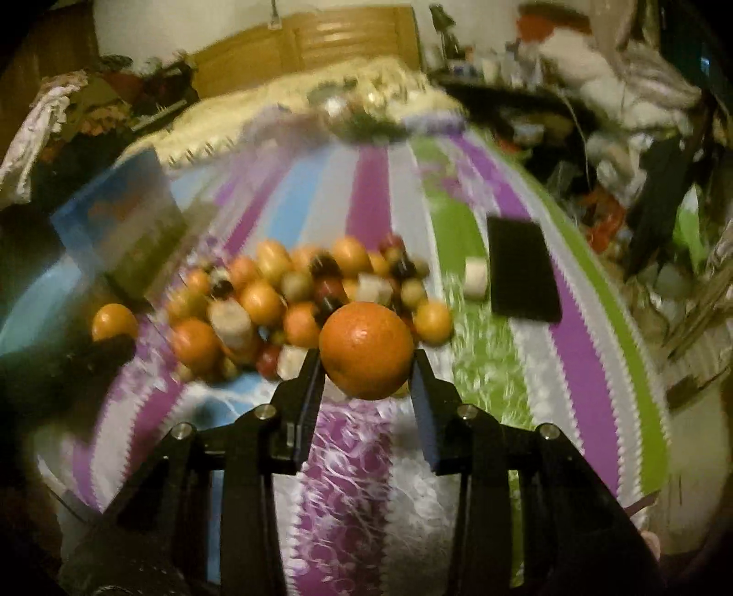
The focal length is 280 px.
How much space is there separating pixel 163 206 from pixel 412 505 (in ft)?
1.54

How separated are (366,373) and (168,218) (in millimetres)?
414

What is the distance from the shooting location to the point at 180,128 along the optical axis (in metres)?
0.96

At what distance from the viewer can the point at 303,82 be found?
1016 mm

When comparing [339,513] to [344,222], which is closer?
[339,513]

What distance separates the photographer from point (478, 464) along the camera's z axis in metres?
0.05

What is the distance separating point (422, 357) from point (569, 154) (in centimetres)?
144.4

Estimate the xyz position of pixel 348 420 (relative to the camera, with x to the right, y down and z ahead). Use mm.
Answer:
(-10, 100, 204)

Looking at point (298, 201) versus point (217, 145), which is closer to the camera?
point (298, 201)

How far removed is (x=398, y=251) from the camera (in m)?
0.30

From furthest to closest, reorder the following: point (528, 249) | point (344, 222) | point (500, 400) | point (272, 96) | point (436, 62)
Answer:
point (436, 62) > point (272, 96) > point (344, 222) > point (528, 249) > point (500, 400)

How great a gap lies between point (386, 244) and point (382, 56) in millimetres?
1572

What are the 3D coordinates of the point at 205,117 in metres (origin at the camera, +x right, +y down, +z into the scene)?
(-0.693, -0.771, 0.932)

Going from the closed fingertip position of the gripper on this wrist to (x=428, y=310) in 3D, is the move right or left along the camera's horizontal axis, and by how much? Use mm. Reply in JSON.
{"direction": "right", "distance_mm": 55}

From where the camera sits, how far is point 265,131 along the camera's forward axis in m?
0.65

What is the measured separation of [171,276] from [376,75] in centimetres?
89.0

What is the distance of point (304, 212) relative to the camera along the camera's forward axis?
414 mm

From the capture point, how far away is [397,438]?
0.19 metres

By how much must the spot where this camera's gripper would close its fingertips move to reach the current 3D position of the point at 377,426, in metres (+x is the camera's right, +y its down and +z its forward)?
(0.011, 0.066, 0.068)

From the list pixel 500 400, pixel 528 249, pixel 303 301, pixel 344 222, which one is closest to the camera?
pixel 500 400

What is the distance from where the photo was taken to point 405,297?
0.26 metres

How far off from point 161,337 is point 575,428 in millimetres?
431

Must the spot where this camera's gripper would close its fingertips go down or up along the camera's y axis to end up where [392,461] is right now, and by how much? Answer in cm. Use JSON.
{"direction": "down", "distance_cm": 8.5}

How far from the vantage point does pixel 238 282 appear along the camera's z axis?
0.27 metres

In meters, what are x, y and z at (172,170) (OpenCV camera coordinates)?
(-0.606, -0.389, 0.694)

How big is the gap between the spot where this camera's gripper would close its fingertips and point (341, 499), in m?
0.11

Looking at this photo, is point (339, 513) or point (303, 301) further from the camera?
point (303, 301)
